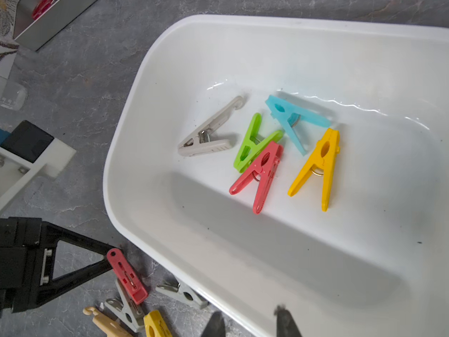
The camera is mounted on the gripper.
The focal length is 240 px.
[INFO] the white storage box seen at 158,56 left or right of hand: left
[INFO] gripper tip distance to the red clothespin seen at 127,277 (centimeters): 19
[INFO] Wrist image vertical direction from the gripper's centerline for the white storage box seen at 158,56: up
